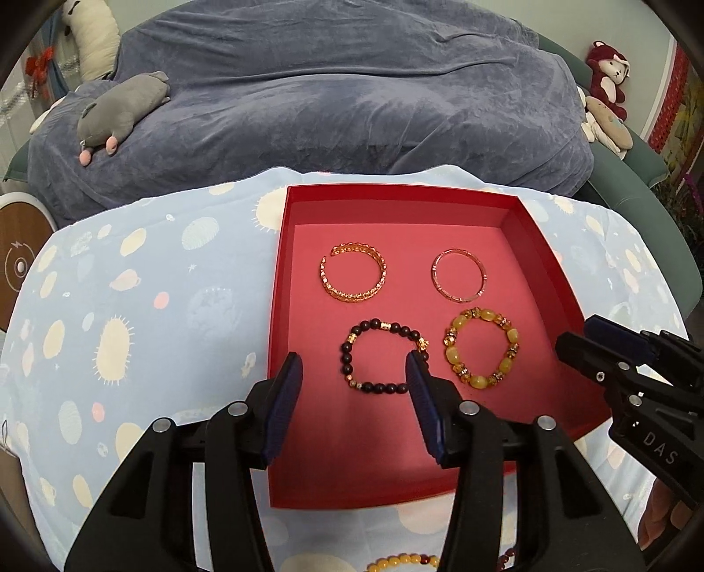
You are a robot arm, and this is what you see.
Between the blue blanket at pixel (x=353, y=87) and the red box at pixel (x=396, y=193), which is nearer the lens?
a) the blue blanket b) the red box
Answer: b) the red box
How far is the spot at pixel (x=351, y=54) to the red box at pixel (x=396, y=193)?
a) 57.7 centimetres b) 91.9 centimetres
Answer: b) 91.9 centimetres
Which one's further back, the spot at pixel (x=482, y=346) or the spot at pixel (x=416, y=353)?
a) the spot at pixel (x=482, y=346) b) the spot at pixel (x=416, y=353)
Answer: a) the spot at pixel (x=482, y=346)
Taking 6 centimetres as the threshold, is the spot at pixel (x=347, y=473) beyond it from the camera?
a) No b) Yes
Answer: b) Yes
Checking: how far is the spot at pixel (x=154, y=357) from my camera right now?
a) 48.0 centimetres b) 29.1 centimetres c) 79.2 centimetres d) 17.7 centimetres
Answer: d) 17.7 centimetres
depth check: the spot at pixel (x=506, y=445) vs the spot at pixel (x=351, y=54), which is farther
a) the spot at pixel (x=351, y=54) b) the spot at pixel (x=506, y=445)
Answer: a) the spot at pixel (x=351, y=54)
what depth is the spot at pixel (x=256, y=205) at
a) 28.0 centimetres b) 56.4 centimetres
Answer: a) 28.0 centimetres
How far would I have to move to get from the blue blanket at pixel (x=353, y=87) to the spot at pixel (x=154, y=357) in a straight line?
a) 82.7 centimetres b) 164.7 centimetres
Answer: a) 82.7 centimetres
